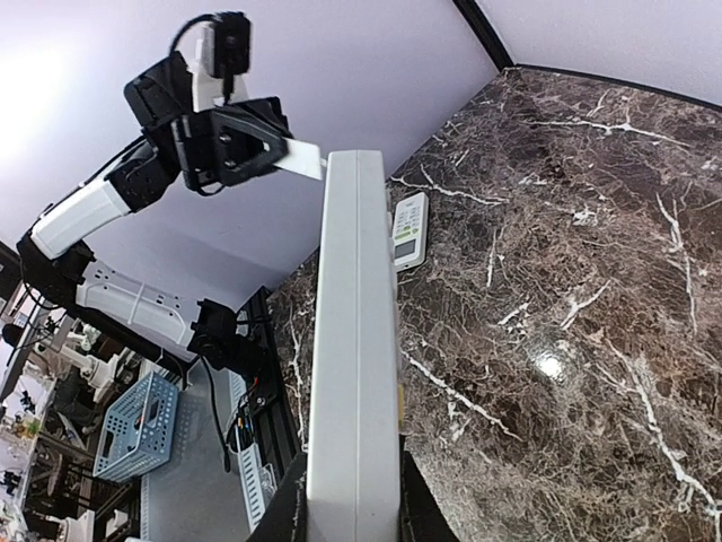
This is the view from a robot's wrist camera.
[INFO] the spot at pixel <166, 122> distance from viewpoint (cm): 34
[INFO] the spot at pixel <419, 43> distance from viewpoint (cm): 66
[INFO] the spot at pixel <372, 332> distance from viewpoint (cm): 9
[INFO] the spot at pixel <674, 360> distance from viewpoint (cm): 24
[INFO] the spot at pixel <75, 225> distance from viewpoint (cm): 39
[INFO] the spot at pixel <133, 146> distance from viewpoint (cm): 38
